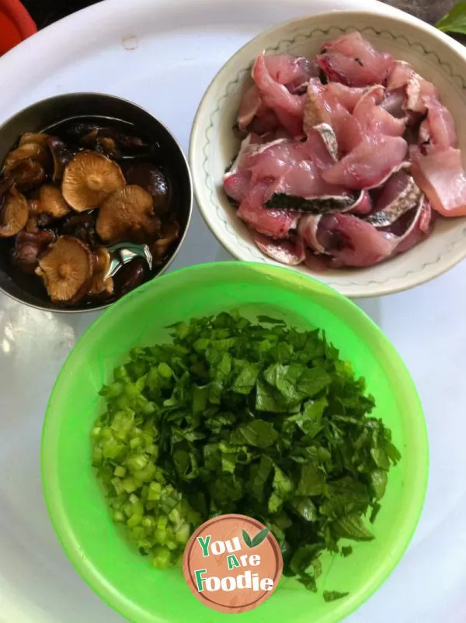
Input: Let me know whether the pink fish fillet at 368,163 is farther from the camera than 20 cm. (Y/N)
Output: Y
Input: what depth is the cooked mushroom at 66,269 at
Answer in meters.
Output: 0.50 m from the camera.
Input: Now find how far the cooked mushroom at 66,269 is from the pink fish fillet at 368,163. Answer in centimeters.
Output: Roughly 20 cm.
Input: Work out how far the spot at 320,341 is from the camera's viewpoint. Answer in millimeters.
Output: The camera is 490 mm from the spot at 320,341.
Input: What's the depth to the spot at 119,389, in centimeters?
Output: 48 cm, roughly.
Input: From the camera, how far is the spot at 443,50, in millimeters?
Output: About 497 mm from the camera.
